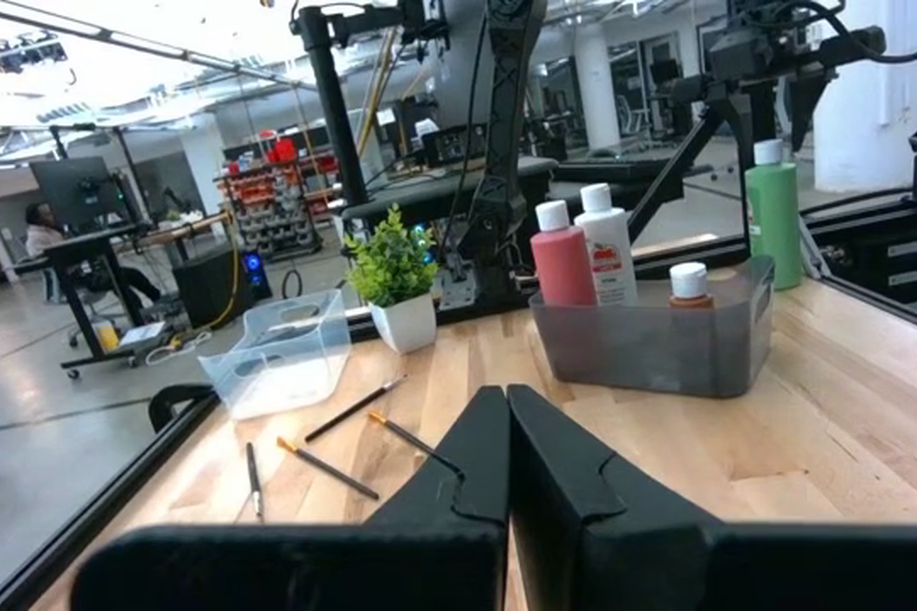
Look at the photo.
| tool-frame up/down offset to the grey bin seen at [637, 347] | Down: 5.1 inches |
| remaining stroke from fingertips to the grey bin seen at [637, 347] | 12.8 inches |
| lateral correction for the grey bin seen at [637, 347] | Right: 5.6 inches |
